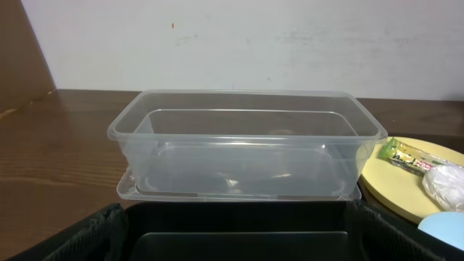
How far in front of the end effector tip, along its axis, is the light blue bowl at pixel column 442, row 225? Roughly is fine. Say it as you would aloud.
Nine centimetres
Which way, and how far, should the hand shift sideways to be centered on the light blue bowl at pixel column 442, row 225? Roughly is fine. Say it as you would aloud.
Right: twenty centimetres
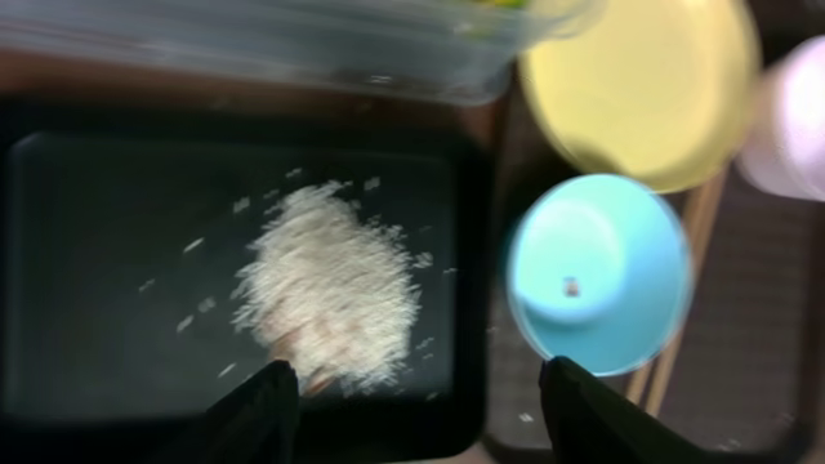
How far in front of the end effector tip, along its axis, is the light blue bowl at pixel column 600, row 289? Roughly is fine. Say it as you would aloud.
Eighteen centimetres
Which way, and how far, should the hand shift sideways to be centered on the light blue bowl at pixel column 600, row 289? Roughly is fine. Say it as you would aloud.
Right: thirteen centimetres
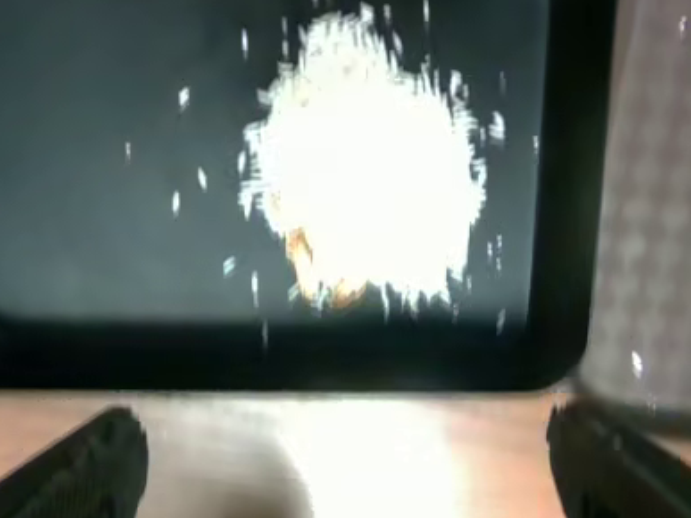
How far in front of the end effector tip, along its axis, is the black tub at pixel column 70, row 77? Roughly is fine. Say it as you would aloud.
Eighteen centimetres
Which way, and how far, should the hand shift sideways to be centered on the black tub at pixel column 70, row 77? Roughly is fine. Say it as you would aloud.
Left: eleven centimetres
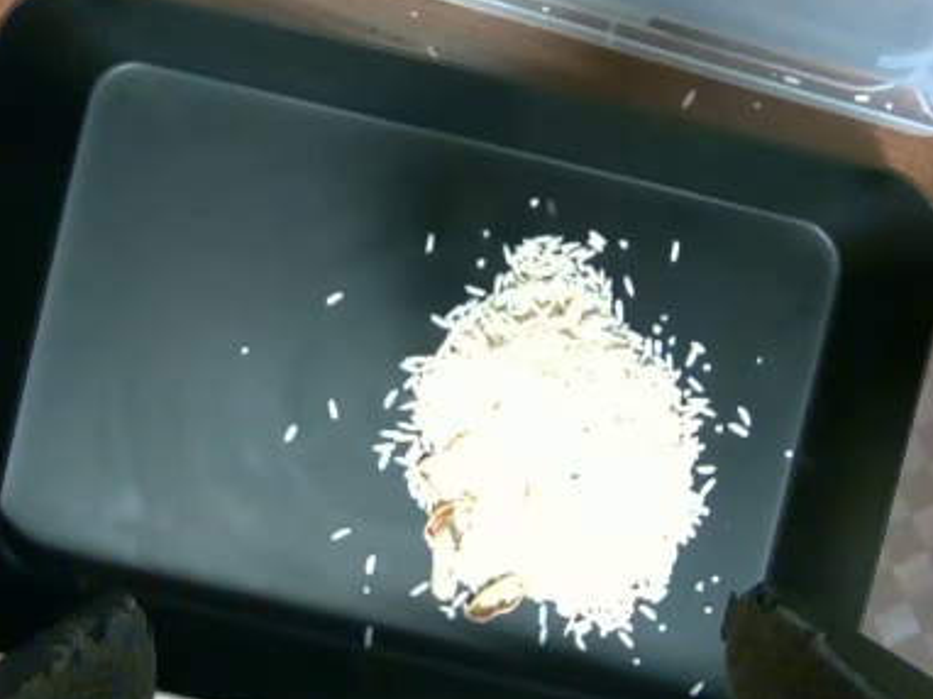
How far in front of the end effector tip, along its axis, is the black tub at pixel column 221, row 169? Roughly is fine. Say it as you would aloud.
Eighteen centimetres
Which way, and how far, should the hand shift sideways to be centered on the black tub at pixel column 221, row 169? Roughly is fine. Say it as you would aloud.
Left: seven centimetres
